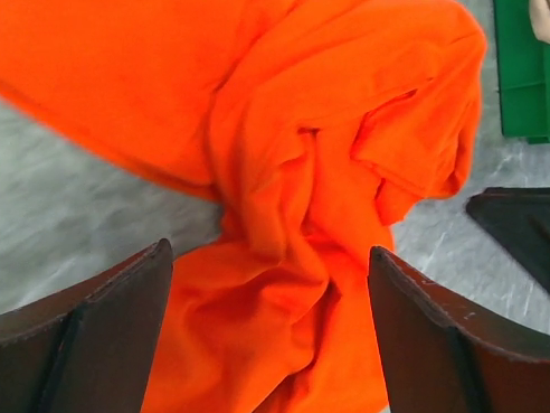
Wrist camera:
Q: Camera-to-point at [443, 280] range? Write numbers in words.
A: three hundred eighty-seven millimetres
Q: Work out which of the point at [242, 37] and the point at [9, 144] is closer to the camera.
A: the point at [9, 144]
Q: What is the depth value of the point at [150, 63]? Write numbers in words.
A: two hundred one millimetres
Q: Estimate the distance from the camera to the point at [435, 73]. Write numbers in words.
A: two hundred nineteen millimetres
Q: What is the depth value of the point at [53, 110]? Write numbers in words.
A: one hundred ninety-one millimetres
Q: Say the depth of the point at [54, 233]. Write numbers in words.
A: one hundred ninety-eight millimetres
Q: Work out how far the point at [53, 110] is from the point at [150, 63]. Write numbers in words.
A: forty-seven millimetres
